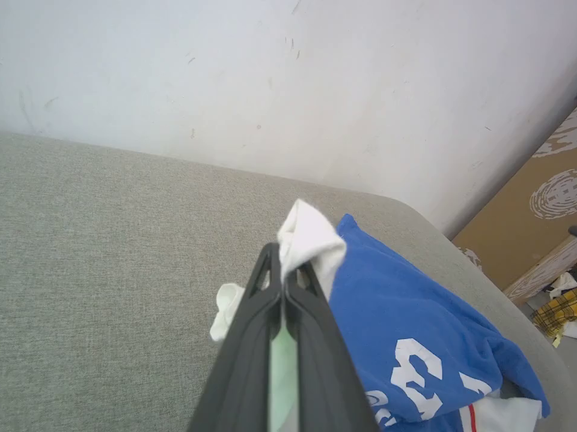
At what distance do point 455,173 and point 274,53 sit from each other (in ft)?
2.340

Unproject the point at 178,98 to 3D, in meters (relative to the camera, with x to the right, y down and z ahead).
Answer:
(-0.200, -0.214, 0.544)

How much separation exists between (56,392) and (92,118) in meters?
0.490

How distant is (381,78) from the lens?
0.650 metres

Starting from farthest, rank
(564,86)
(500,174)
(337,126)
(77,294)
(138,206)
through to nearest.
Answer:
(500,174), (564,86), (337,126), (138,206), (77,294)

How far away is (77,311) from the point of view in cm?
21.1

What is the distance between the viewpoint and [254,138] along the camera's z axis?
25.37 inches

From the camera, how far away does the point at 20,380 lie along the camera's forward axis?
168mm

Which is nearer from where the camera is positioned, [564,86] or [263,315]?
[263,315]

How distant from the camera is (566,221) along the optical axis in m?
0.838

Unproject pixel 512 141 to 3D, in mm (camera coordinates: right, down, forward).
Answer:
(738, -245, 940)

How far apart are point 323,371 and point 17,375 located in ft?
0.705

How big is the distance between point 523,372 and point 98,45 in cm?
74.1

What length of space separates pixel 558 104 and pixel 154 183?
3.932 feet

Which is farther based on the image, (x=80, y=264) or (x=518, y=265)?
(x=518, y=265)

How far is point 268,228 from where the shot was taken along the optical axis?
1.278 feet

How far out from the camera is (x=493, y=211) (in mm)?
1027

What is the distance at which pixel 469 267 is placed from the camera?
1.871ft

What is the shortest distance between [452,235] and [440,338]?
1.015m

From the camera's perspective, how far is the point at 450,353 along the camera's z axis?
1.022ft

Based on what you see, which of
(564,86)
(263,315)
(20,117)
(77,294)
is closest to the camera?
(263,315)

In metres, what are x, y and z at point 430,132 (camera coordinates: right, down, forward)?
(0.388, -0.229, 0.798)
